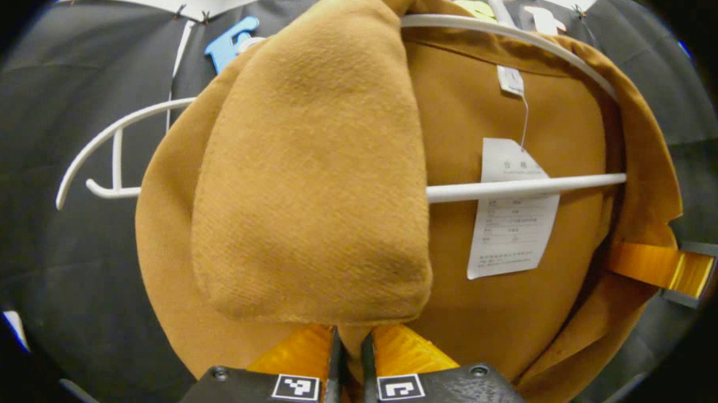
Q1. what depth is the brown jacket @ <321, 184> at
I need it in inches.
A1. 2.9

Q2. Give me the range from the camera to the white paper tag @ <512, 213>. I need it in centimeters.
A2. 13.7

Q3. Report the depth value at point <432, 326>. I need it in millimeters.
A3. 148

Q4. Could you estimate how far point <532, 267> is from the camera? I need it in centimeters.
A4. 14.5

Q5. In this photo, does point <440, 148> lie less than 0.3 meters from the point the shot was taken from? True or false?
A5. True

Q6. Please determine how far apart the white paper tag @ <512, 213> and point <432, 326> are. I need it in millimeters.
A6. 99

